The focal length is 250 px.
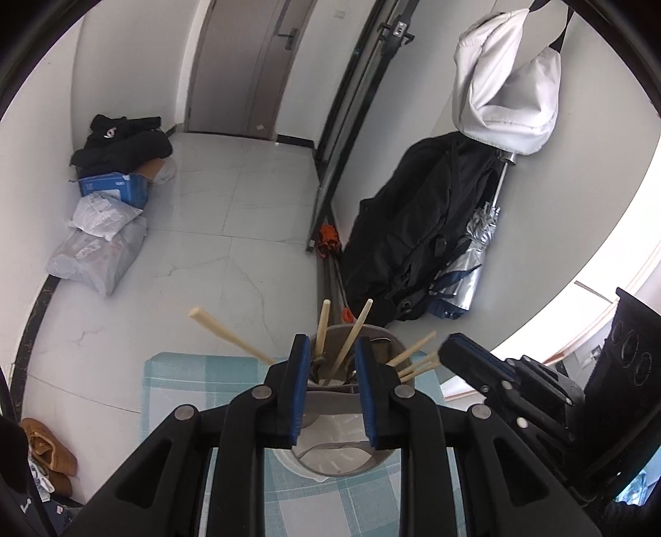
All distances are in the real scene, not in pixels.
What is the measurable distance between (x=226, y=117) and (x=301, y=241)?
160.1cm

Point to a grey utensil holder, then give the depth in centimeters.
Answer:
(339, 471), 17.4 centimeters

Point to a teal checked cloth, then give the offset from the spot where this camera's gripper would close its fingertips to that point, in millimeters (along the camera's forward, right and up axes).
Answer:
(186, 384), offset (136, -181, -94)

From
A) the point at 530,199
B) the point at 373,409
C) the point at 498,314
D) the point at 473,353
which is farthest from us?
the point at 498,314

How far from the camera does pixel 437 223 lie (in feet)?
1.222

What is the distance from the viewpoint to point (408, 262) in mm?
441

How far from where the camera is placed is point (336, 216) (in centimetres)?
126.0

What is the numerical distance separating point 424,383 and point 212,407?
12.63 inches

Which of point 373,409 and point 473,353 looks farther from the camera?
point 473,353

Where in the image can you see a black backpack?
(413, 231)

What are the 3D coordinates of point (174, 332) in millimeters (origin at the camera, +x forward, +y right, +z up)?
(700, -502, -161)

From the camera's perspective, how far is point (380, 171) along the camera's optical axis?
855mm

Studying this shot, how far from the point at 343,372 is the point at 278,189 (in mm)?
1449

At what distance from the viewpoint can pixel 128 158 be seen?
66.7 cm

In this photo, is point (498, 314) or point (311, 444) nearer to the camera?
point (311, 444)

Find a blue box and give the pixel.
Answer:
(115,186)

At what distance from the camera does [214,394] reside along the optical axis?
0.275 m

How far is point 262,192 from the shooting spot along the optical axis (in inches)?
54.77

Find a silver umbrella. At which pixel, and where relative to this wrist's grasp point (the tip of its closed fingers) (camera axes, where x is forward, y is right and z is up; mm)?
(471, 264), offset (248, 237, 64)

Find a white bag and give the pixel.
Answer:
(508,95)

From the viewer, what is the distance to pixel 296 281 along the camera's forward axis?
1011mm

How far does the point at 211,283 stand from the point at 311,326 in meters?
0.403

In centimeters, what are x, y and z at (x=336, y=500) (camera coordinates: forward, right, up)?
(22.4, 0.8, -26.4)
